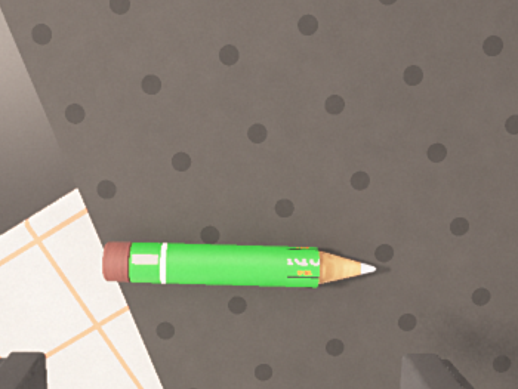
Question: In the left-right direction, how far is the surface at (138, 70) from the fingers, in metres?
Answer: 0.037 m left, more or less.

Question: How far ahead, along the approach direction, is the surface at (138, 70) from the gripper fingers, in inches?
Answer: Approximately 5.4 in.

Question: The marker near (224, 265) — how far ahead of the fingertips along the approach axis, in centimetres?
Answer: Around 12.0 cm to go.

